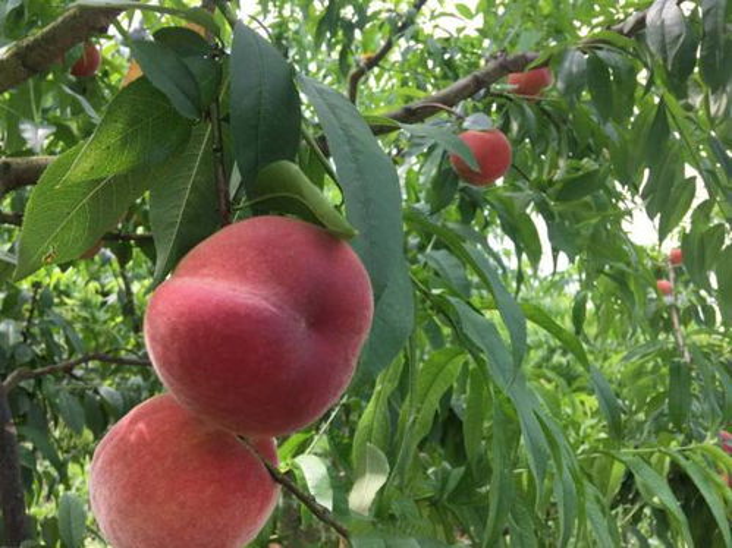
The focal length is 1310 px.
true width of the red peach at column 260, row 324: 79 mm
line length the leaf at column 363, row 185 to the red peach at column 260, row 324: 67 mm
